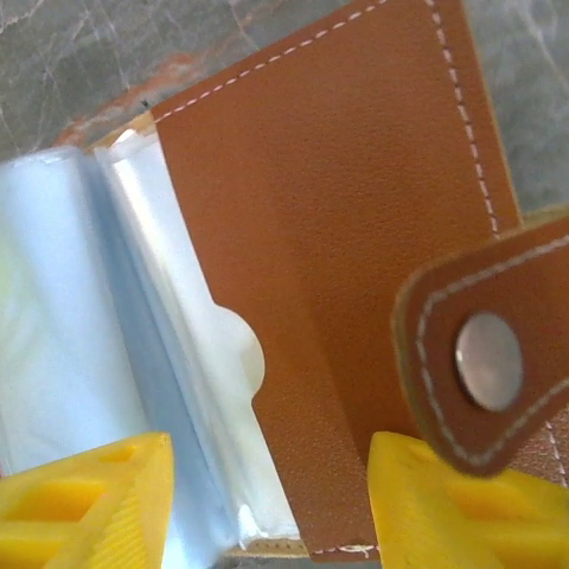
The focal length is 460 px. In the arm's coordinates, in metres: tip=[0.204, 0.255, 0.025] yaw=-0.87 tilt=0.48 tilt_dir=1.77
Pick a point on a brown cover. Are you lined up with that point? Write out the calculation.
Brown cover: pixel (338, 166)
Where the gripper would land: (284, 439)
Error right in the image ≈ 0.009 m
Error up in the image ≈ 0.056 m
Image right, in the arm's axes = (cos(yaw), sin(yaw)) = (cos(-0.87), sin(-0.87)) = (0.645, -0.764)
Image up, in the arm's axes = (-sin(yaw), cos(yaw)) = (0.764, 0.645)
Move = error right · image right + error up · image up = 0.009 · (0.645, -0.764) + 0.056 · (0.764, 0.645) = (0.049, 0.029) m
Goal = tip + move = (0.204, 0.255) + (0.049, 0.029) = (0.253, 0.284) m
Length of the move = √(0.049² + 0.029²) = 0.057 m
Lined up (within 0.02 m)? 0.057 ≥ 0.02, so no
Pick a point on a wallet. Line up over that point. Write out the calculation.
Wallet: pixel (340, 219)
Where the gripper would land: (284, 439)
Error right in the image ≈ 0.011 m
Error up in the image ≈ 0.047 m
Image right, in the arm's axes = (cos(yaw), sin(yaw)) = (cos(-0.87), sin(-0.87)) = (0.645, -0.764)
Image up, in the arm's axes = (-sin(yaw), cos(yaw)) = (0.764, 0.645)
Move = error right · image right + error up · image up = 0.011 · (0.645, -0.764) + 0.047 · (0.764, 0.645) = (0.043, 0.022) m
Goal = tip + move = (0.204, 0.255) + (0.043, 0.022) = (0.247, 0.277) m
Length of the move = √(0.043² + 0.022²) = 0.048 m
Lined up before moving (within 0.02 m)? 0.048 ≥ 0.02, so no
